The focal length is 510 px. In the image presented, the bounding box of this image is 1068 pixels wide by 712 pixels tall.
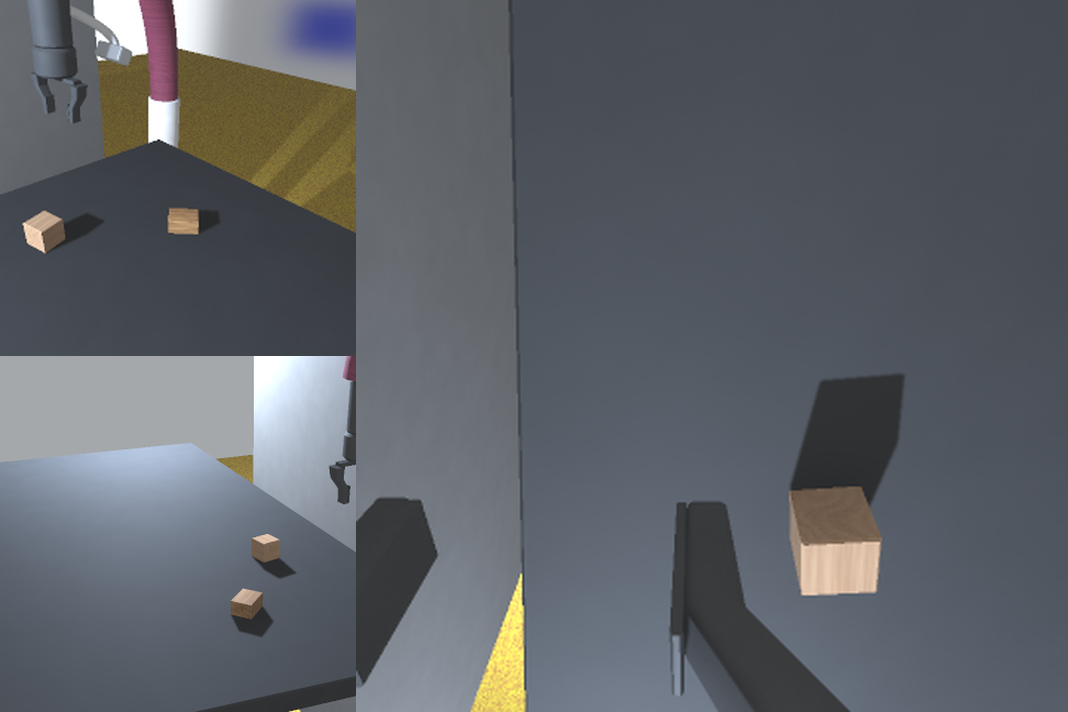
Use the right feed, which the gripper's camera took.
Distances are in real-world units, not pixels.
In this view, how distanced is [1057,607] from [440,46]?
2.576 feet

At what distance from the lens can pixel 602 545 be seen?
28.3cm

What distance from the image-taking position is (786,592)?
0.30 m

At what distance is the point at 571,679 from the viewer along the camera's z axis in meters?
0.34

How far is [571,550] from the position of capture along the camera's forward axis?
0.28 m

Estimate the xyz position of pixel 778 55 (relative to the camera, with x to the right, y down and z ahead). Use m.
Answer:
(0.022, -0.103, 0.177)

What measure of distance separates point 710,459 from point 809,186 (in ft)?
0.45

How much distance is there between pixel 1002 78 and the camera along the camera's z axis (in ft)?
0.60

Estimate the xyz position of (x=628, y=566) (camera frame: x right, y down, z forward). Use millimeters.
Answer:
(-50, 122, 291)

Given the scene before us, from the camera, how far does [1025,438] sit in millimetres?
254

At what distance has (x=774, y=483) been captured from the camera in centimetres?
26.4

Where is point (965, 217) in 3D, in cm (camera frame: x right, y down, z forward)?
(9.8, -5.4, 20.4)

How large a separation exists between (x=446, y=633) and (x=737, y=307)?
3.049 ft

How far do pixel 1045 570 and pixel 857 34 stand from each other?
0.959ft

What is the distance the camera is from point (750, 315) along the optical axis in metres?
0.22

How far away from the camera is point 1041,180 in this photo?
0.20 meters
